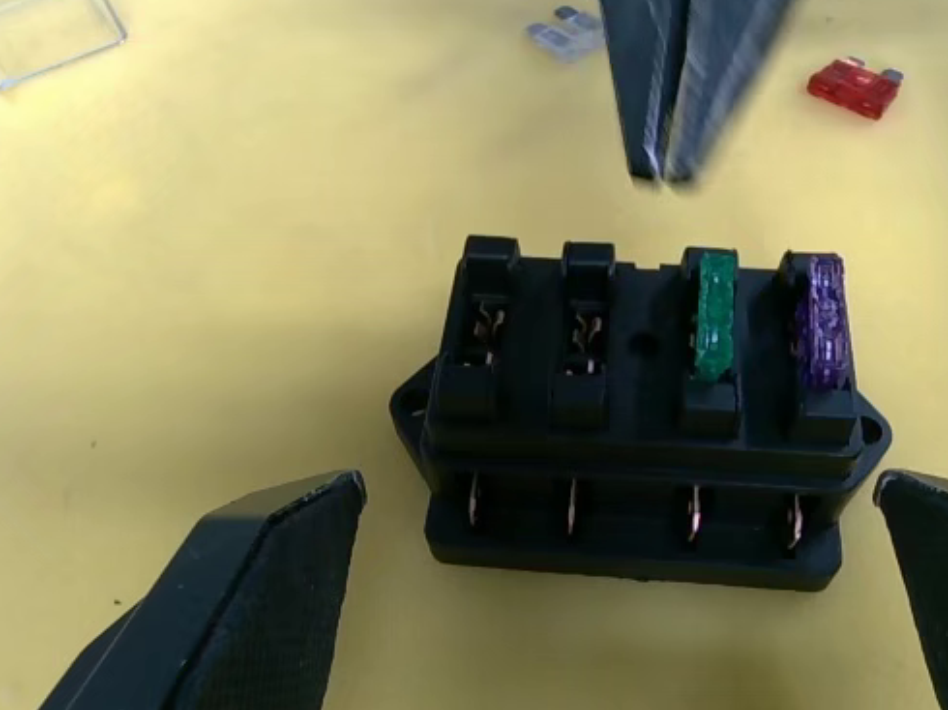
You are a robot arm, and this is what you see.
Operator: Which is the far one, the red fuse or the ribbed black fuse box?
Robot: The red fuse.
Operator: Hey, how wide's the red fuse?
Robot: 0.017 m.
